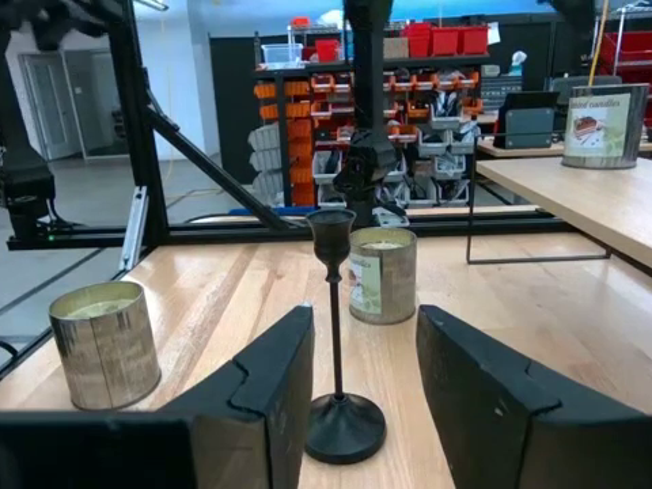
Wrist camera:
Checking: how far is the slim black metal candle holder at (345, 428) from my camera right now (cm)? About 31.6 cm.
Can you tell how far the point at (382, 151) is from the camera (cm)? About 70.4 cm.
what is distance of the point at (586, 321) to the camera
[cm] About 47.0 cm.
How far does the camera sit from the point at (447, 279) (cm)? About 58.9 cm.
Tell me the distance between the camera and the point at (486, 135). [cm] About 265.4 cm.
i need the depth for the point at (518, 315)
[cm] About 48.5 cm.
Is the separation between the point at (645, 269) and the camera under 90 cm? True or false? True.
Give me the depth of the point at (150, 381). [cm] About 38.7 cm.
